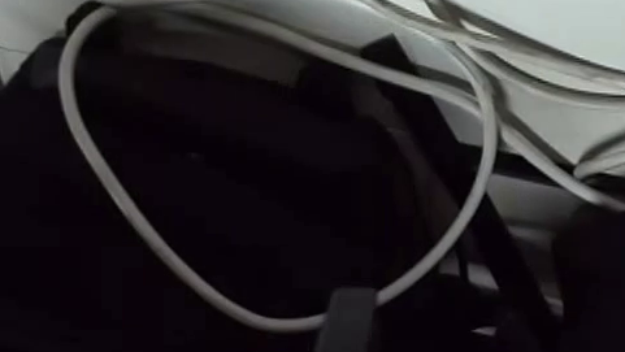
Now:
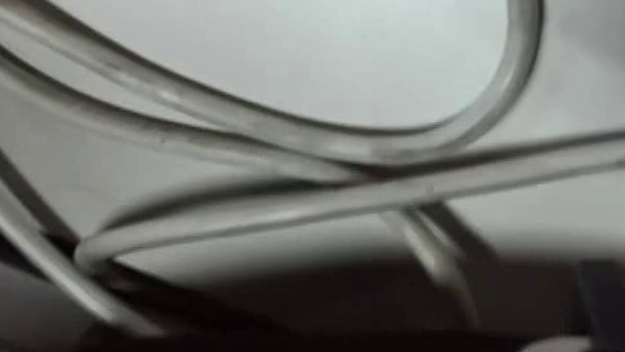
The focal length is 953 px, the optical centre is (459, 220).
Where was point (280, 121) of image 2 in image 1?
out of view
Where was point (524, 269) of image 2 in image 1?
out of view
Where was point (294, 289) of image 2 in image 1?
out of view
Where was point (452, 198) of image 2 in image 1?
out of view
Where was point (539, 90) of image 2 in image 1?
out of view
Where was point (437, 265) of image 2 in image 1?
out of view
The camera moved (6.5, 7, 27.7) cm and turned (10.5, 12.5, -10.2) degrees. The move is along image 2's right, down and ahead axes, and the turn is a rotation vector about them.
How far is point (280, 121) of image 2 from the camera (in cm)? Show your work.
Match in image 1: out of view, so can't triangulate
Estimated depth ≈ 28.7 cm
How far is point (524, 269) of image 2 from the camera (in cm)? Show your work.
Match in image 1: out of view, so can't triangulate
Estimated depth ≈ 29.5 cm
